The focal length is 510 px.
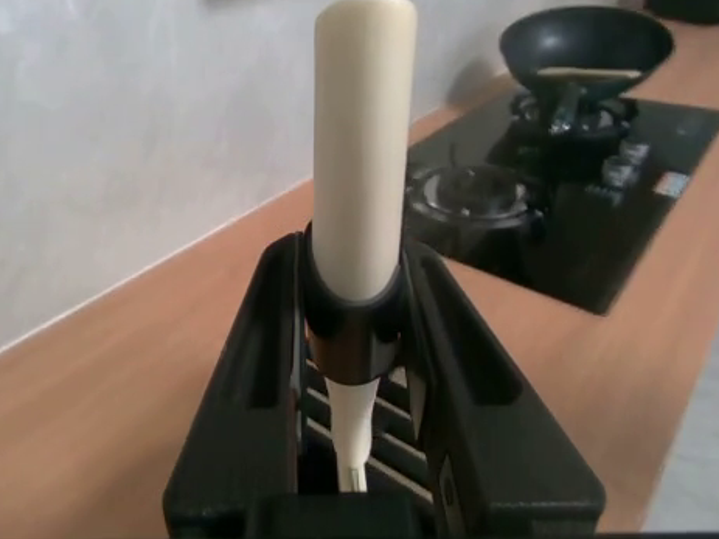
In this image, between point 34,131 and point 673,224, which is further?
point 673,224

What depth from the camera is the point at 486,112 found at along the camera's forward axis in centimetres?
93.9

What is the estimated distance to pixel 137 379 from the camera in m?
0.489

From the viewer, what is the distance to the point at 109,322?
56.0cm

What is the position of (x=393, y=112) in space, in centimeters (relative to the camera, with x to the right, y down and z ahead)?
(0.5, -2.4, 7.9)

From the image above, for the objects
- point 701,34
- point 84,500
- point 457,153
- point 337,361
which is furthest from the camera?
point 701,34

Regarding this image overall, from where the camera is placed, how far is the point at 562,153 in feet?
2.611

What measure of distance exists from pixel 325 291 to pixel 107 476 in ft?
1.323

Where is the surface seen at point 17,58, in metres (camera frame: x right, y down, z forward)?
(-0.325, -0.202, 0.449)

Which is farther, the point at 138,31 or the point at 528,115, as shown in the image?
the point at 528,115

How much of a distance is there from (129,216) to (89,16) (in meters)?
0.229

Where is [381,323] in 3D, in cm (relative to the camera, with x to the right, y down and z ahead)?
(0.4, 1.1, 10.4)

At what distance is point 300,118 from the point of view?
81.0 centimetres

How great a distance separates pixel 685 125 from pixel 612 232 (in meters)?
0.382

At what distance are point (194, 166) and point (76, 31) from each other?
0.721 ft

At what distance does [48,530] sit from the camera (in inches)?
14.06

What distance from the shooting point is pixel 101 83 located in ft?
1.719

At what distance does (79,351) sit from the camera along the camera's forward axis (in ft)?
1.705

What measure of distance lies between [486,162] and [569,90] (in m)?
0.148

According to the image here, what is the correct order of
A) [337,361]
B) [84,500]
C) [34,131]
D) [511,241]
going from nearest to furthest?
[337,361] → [84,500] → [34,131] → [511,241]

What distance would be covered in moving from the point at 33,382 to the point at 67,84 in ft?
1.017

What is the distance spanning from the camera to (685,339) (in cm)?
50.8

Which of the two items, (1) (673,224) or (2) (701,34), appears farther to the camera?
(2) (701,34)
